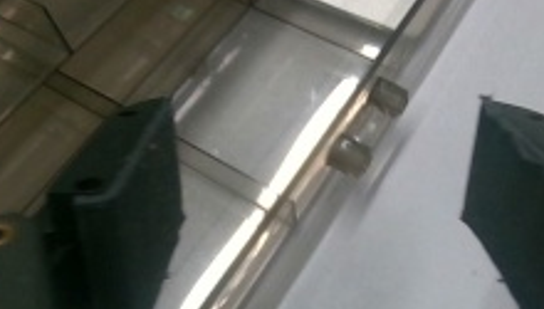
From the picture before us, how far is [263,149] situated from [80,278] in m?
0.112

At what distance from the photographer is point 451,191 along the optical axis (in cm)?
16.9

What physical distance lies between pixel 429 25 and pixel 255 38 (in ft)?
0.220

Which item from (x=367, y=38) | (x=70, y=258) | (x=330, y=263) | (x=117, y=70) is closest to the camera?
(x=70, y=258)

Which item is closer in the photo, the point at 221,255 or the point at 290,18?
the point at 221,255

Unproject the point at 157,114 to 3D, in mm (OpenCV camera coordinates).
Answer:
(-20, -7, 96)

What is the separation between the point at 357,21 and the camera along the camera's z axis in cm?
21.3

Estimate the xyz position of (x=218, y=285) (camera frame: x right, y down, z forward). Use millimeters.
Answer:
(-16, 39, 158)

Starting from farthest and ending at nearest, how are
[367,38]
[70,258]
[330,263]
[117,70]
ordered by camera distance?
[367,38] > [117,70] > [330,263] > [70,258]

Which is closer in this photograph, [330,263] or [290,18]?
[330,263]

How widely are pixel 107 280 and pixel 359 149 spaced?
3.95 inches

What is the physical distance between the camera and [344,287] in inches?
6.05

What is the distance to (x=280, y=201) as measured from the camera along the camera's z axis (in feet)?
0.570

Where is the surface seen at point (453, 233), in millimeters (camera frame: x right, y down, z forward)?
(56, 24, 161)

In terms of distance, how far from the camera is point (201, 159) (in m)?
0.185

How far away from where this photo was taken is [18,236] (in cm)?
7.5

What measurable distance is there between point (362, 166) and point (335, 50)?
0.204ft

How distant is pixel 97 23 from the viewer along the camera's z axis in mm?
168

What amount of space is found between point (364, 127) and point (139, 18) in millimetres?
83

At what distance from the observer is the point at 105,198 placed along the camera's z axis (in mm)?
74

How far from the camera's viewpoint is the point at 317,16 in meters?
0.216

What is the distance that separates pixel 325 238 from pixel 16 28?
105 mm

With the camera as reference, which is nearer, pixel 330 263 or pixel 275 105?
pixel 330 263
